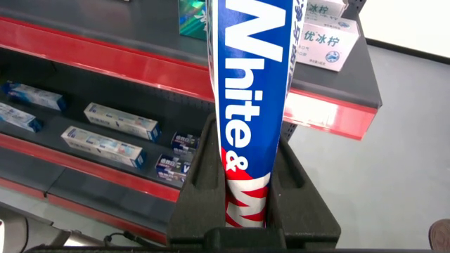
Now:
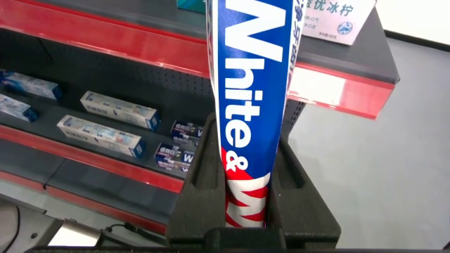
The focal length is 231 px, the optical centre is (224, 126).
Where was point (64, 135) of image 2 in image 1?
[67, 146]
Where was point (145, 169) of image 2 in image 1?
[145, 180]
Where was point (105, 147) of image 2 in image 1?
[107, 157]
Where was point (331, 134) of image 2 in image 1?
[329, 144]
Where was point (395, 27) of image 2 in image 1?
[392, 38]
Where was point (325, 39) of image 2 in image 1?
[315, 65]
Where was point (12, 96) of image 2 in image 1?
[18, 107]
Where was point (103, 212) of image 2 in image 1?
[103, 221]
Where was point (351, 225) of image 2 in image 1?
[349, 236]
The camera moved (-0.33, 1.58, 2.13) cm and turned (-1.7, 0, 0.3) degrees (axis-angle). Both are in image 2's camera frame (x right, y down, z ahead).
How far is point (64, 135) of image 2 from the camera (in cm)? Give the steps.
In image 1: (67, 146)
Lens distortion: small
Without the rotation = (67, 146) rotated by (1.7, 0, -0.3) degrees = (67, 140)
Shift in y = 140 - 135 = 5 px, too small to triangulate
Depth by eye ≈ 71.6 cm
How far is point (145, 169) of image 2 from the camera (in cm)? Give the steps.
In image 1: (145, 180)
Lens distortion: small
Without the rotation = (145, 180) rotated by (1.7, 0, -0.3) degrees = (146, 173)
Shift in y = 173 - 169 = 4 px, too small to triangulate
Depth by eye ≈ 69.5 cm
